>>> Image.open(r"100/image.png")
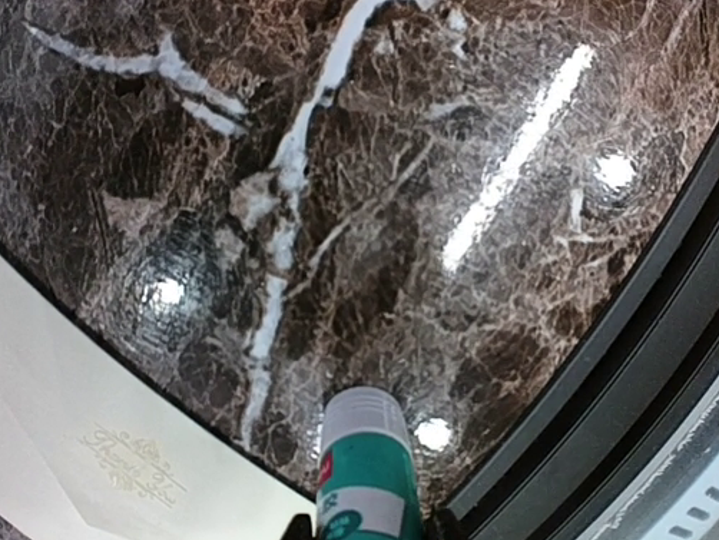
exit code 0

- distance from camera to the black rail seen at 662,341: 131 mm.
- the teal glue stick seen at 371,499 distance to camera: 88 mm.
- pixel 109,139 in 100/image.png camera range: 113 mm.
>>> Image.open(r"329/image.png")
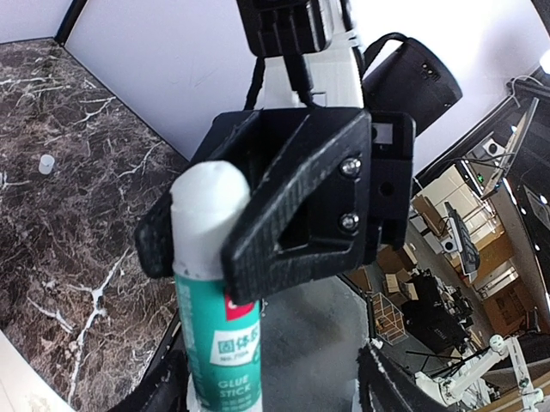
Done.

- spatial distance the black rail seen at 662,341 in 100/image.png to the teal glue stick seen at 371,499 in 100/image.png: 103 mm.
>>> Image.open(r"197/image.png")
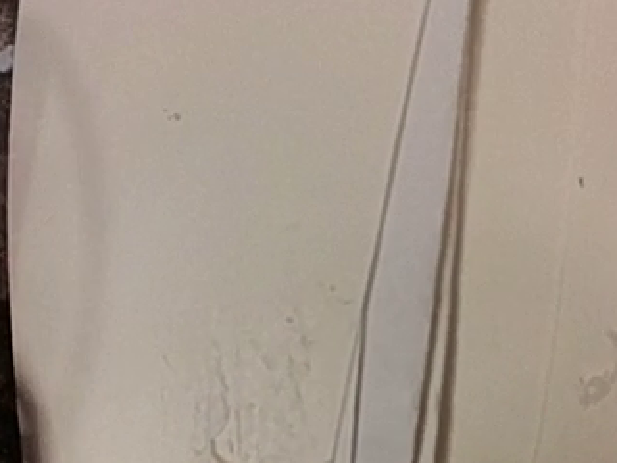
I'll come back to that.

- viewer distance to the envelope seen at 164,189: 108 mm.
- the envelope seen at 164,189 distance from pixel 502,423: 65 mm.
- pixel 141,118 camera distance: 111 mm.
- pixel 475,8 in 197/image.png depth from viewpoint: 79 mm.
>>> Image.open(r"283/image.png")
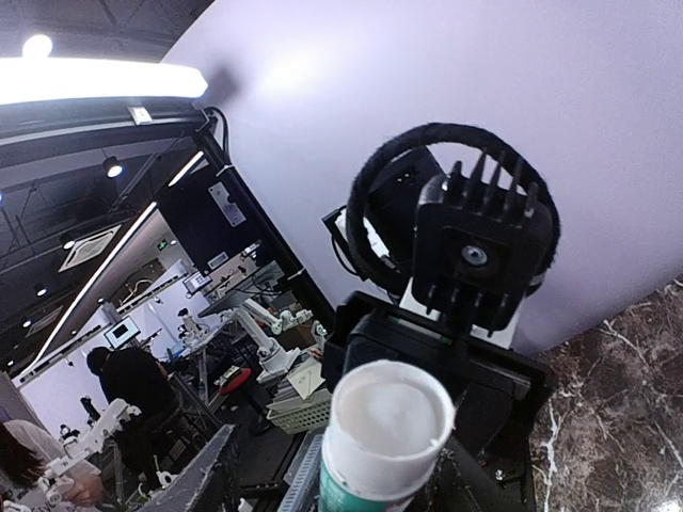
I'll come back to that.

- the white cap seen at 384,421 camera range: 58 mm.
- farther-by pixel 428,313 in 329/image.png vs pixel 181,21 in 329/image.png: 2279 mm.
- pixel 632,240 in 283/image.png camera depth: 507 mm.
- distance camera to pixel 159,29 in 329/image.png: 614 mm.
